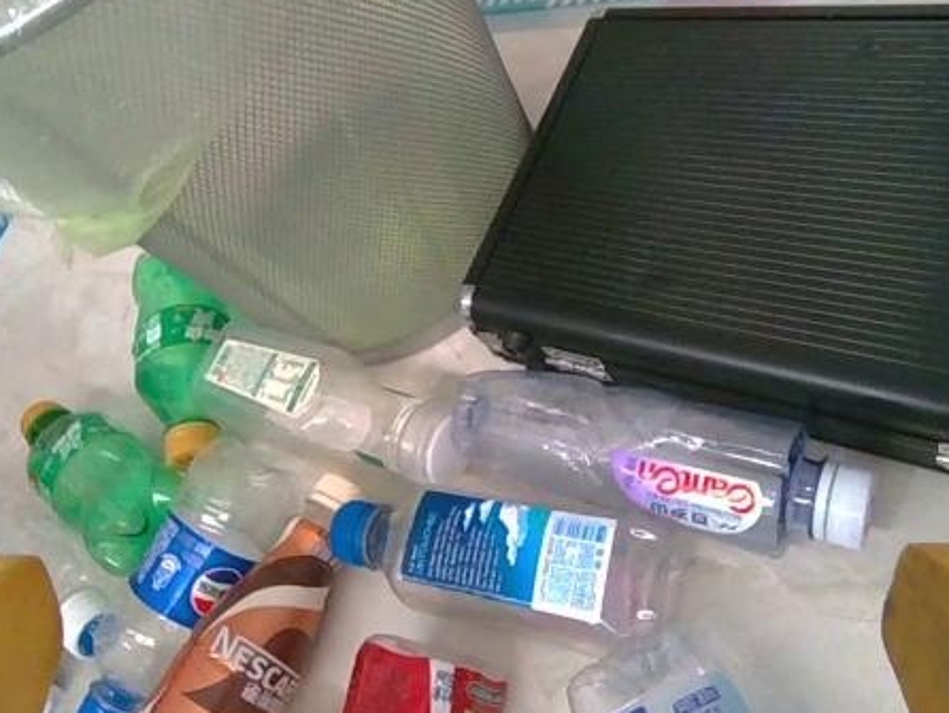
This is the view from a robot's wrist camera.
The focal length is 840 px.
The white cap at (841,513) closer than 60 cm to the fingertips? Yes.
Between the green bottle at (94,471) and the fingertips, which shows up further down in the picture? The fingertips are further down in the picture.
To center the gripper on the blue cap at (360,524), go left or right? That's left.
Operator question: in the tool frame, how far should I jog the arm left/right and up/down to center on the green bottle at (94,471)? The gripper should go 8.2 in left and 9.2 in down.
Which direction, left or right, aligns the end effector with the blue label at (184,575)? My answer: left.
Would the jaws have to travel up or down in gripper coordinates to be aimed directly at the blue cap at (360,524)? In the gripper frame, pointing straight at the blue cap at (360,524) requires the gripper to move down.
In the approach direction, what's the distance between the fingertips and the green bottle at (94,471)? Roughly 12.1 in ahead of the tips.
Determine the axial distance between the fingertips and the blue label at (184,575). Approximately 9.3 in.
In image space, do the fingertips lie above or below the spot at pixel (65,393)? In the image, the fingertips are below the spot at pixel (65,393).
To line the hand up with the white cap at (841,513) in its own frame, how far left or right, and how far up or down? The in-plane displacement from the gripper axis to the white cap at (841,513) amounts to 5.6 in right and 5.6 in down.
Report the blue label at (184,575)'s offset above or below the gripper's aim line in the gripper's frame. The TCP, moving up or down in the gripper frame to center on the blue label at (184,575), needs to go 9.5 in down.
